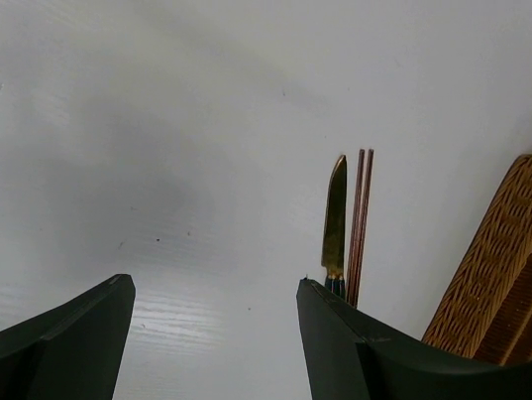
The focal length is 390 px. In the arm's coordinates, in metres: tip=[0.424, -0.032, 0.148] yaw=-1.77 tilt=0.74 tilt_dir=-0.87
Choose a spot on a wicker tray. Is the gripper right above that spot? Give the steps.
Wicker tray: at (488, 320)
Going straight down, the gripper lands at: (121, 209)
Gap right in the image ≈ 0.390 m
Gap up in the image ≈ -0.161 m
Image right, in the arm's axes = (cos(yaw), sin(yaw)) = (cos(-1.77), sin(-1.77)) = (-0.198, -0.980)
Image up, in the arm's axes = (-sin(yaw), cos(yaw)) = (0.980, -0.198)
Move = gap right · image right + gap up · image up = 0.390 · (-0.198, -0.980) + (-0.161) · (0.980, -0.198) = (-0.235, -0.350) m
Target = tip + move = (0.424, -0.032) + (-0.235, -0.350) = (0.189, -0.382) m
Distance to move = √((-0.235)² + (-0.350)²) = 0.422 m
Lined up (within 0.02 m)? 0.422 ≥ 0.02, so no
